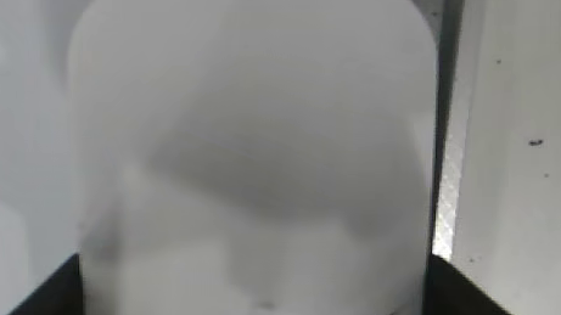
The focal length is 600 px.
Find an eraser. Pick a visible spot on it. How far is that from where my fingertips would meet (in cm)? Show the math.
Where the fingertips would meet: at (255, 290), depth ≈ 12.1 cm
Eraser: at (252, 139), depth ≈ 10.0 cm
Forward = object depth - fingertip depth = 10.0 - 12.1 = -2.1 cm
Right of the fingertips ≈ 0.0 cm
Down from the fingertips ≈ -3.0 cm
Straight-line distance = √(forward² + right² + down²) = √((-2.1)² + 0.0² + (-3.0)²) = 3.7 cm
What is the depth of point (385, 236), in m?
0.103
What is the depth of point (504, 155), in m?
0.148
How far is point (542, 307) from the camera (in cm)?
16.5
